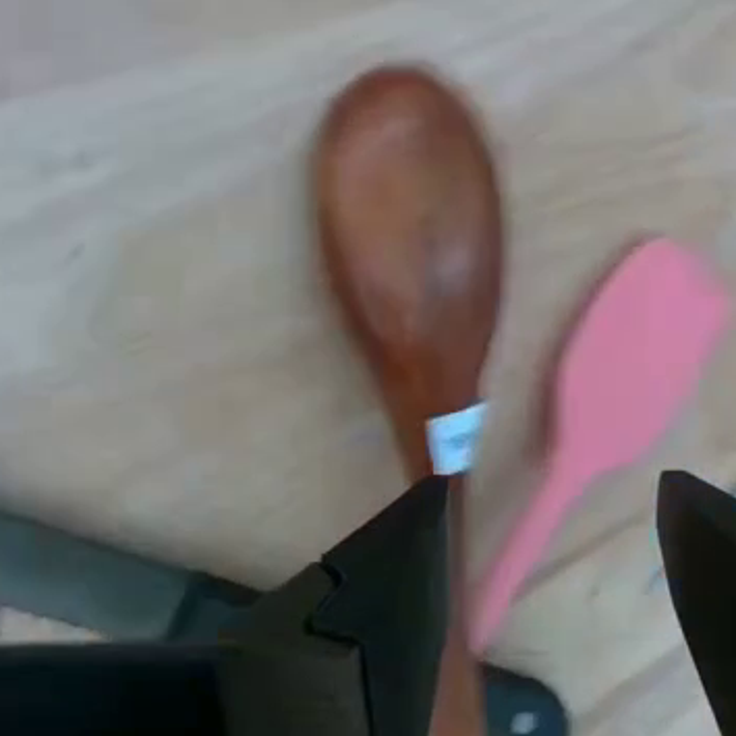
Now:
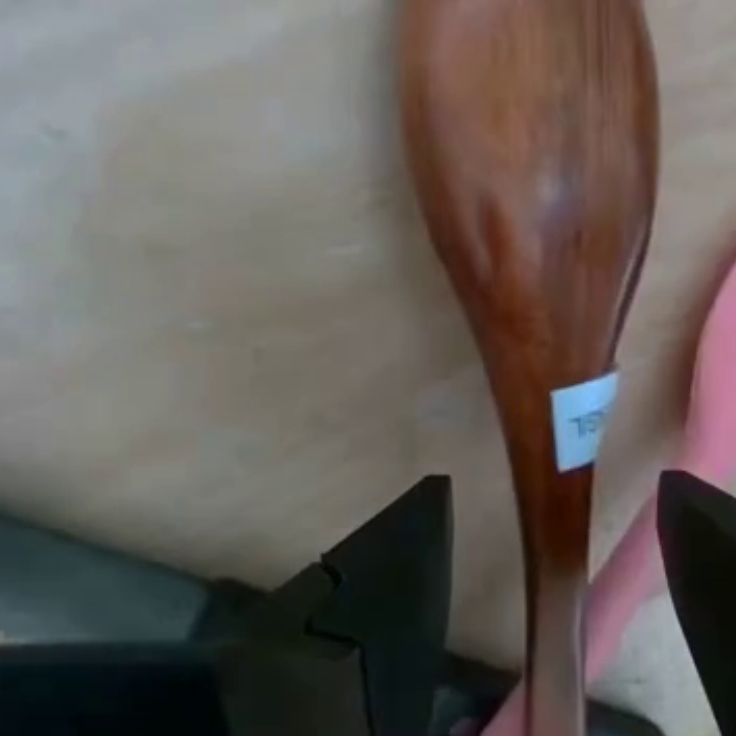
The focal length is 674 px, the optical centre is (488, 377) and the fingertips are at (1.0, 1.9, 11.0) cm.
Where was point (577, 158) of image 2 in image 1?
[446, 253]
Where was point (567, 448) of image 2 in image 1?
[442, 461]
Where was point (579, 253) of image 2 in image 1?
[449, 320]
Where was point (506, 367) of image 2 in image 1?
[399, 401]
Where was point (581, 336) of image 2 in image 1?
[448, 375]
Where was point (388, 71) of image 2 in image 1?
[310, 202]
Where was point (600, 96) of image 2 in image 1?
[453, 211]
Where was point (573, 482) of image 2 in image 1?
[450, 485]
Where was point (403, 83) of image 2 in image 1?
[318, 211]
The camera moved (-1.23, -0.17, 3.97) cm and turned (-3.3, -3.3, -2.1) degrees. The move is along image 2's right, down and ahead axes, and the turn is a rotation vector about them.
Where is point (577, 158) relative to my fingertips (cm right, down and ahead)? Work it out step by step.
In image 1: (446, 253)
Lens distortion: small
Without the rotation = (446, 253) rotated by (3.3, 3.3, 2.1) degrees = (490, 212)
Disparity in x = 490 - 577 = -87 px
Pixels from centre = 490 - 488 = 2 px
Depth = (focal length * move right - pixels from centre * move ahead) / disparity = (674 * (-1.23) - 2 * 3.97) / (-87) = (-829.02 - 7.94) / (-87) = -836.96 / (-87) = 9.6 cm
Right of the camera = (x - centre x) * depth / focal length = (577 - 488) * 9.6 / 674 = 1.3 cm
Down from the camera = (y - centre y) * depth / focal length = (158 - 377) * 9.6 / 674 = -3.1 cm
Offset = (right, down, depth) - fingertips = (1.3, -3.1, 9.6) - (1.0, 1.9, 11.0) = (0.3, -5.0, -1.4) cm
Between the fingers? no
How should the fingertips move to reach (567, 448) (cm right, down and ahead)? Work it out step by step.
In image 1: (442, 461)
Lens distortion: small
Without the rotation = (442, 461) rotated by (3.3, 3.3, 2.1) degrees = (479, 421)
Disparity in x = 479 - 567 = -88 px
Pixels from centre = 479 - 488 = -9 px
Depth = (focal length * move right - pixels from centre * move ahead) / disparity = (674 * (-1.23) - (-9) * 3.97) / (-88) = (-829.02 - (-35.73)) / (-88) = -793.29 / (-88) = 9.0 cm
Right of the camera = (x - centre x) * depth / focal length = (567 - 488) * 9.0 / 674 = 1.1 cm
Down from the camera = (y - centre y) * depth / focal length = (448 - 377) * 9.0 / 674 = 0.9 cm
Offset = (right, down, depth) - fingertips = (1.1, 0.9, 9.0) - (1.0, 1.9, 11.0) = (0.1, -1.0, -2.0) cm
Between the fingers? maybe
